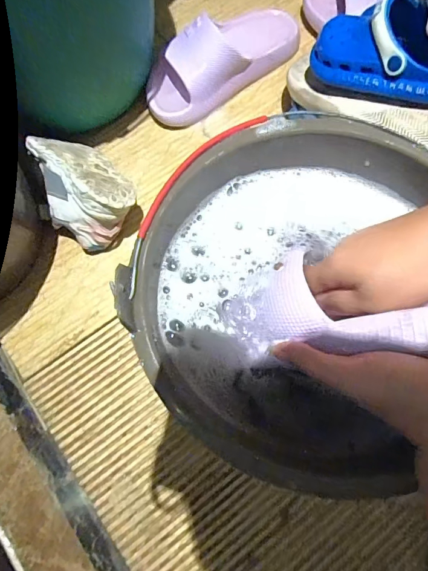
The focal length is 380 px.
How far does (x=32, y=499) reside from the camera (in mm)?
397

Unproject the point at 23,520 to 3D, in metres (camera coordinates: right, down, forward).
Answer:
(-0.194, 0.239, 0.392)

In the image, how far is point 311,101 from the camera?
1.486ft

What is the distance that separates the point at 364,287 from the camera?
26.6 cm

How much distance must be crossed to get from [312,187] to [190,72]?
10.18 inches

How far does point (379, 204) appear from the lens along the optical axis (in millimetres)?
344

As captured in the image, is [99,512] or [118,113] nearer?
[99,512]

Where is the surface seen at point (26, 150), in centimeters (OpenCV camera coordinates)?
(-22.0, -15.9, 45.3)

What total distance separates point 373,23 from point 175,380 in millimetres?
379

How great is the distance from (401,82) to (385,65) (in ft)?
0.073

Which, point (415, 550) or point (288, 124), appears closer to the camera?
point (288, 124)

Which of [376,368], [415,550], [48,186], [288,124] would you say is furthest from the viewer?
[48,186]

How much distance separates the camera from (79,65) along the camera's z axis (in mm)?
475

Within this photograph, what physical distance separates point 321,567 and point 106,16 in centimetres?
62.8

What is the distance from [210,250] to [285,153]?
0.343ft

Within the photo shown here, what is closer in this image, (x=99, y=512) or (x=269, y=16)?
(x=99, y=512)

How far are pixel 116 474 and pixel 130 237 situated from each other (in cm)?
26.7

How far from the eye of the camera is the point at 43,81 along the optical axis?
47.5 centimetres

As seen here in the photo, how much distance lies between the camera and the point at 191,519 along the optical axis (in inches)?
14.99

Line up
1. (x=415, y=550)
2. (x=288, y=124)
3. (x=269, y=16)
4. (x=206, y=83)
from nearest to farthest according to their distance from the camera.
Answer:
(x=288, y=124) → (x=415, y=550) → (x=206, y=83) → (x=269, y=16)

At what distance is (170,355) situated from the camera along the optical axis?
29.2 cm

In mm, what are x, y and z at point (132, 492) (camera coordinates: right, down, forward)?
(-83, 209, 388)

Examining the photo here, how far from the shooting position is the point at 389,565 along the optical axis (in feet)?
1.205
